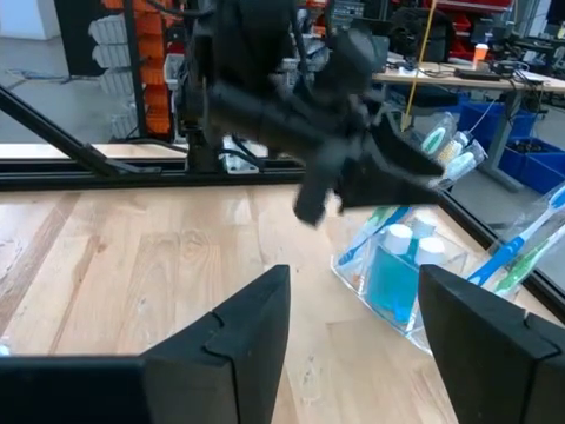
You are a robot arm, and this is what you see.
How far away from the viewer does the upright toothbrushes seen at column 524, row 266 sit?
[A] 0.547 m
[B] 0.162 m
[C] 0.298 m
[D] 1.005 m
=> C
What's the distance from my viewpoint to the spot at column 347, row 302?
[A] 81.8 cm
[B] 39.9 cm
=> B
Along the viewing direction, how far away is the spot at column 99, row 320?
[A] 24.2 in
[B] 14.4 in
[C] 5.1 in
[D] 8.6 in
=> B
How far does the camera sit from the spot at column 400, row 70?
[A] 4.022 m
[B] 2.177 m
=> B
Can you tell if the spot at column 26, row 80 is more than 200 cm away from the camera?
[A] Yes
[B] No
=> A
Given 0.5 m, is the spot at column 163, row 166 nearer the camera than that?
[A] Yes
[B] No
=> B
